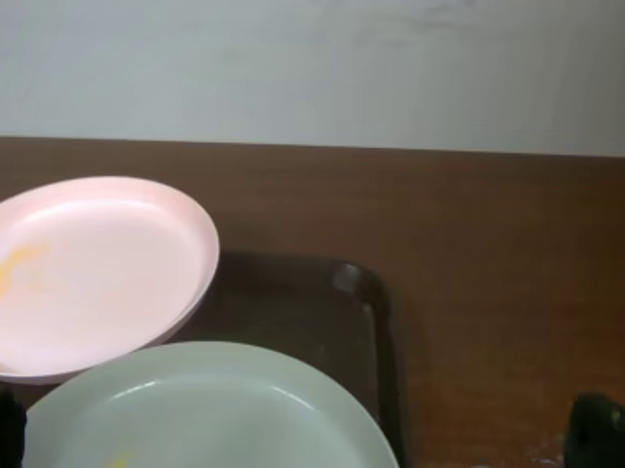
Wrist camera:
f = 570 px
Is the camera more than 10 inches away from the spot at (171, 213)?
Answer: yes
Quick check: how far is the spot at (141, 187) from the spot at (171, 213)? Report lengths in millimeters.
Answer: approximately 36 millimeters
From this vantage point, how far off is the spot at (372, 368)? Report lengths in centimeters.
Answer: approximately 34.4 centimeters
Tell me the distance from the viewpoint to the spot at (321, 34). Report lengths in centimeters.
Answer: approximately 56.5 centimeters
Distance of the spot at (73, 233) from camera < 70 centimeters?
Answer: yes
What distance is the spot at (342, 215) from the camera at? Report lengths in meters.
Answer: approximately 0.501 meters
